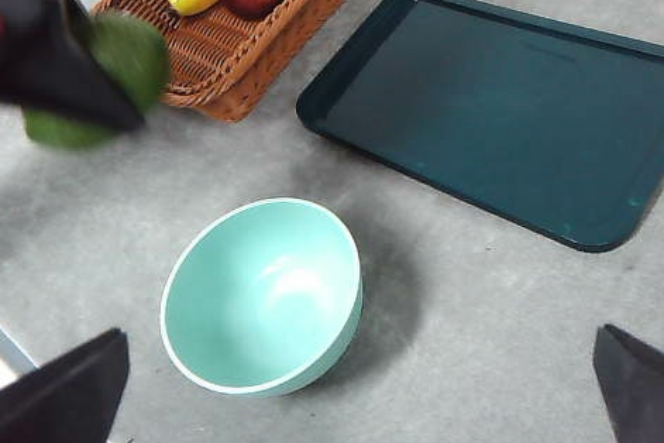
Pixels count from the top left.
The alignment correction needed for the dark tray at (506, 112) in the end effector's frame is 103 millimeters to the right and 36 millimeters down.
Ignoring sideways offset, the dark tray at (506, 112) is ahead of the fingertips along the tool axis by 335 millimeters.
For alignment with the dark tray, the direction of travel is right.
